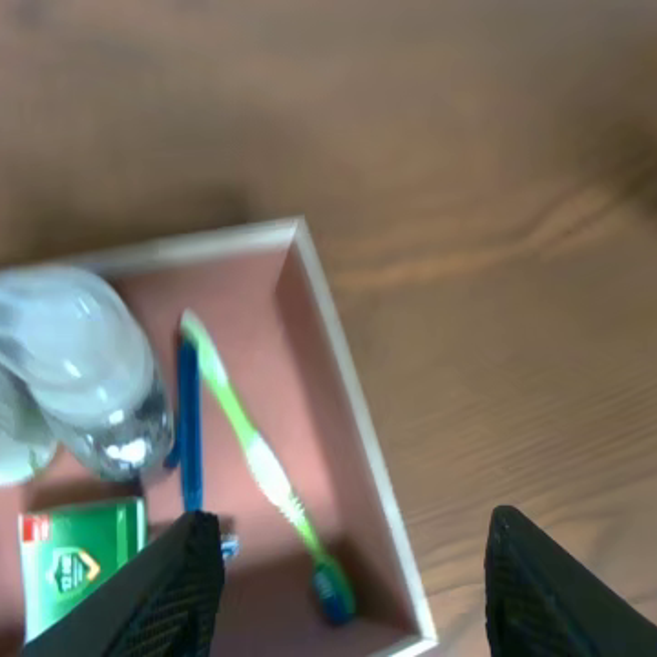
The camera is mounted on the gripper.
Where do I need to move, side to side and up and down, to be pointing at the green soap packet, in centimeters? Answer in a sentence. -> The offset is 11.8 cm left and 13.3 cm down.
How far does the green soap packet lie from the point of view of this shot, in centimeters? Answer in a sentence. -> I'd say 27.1 cm.
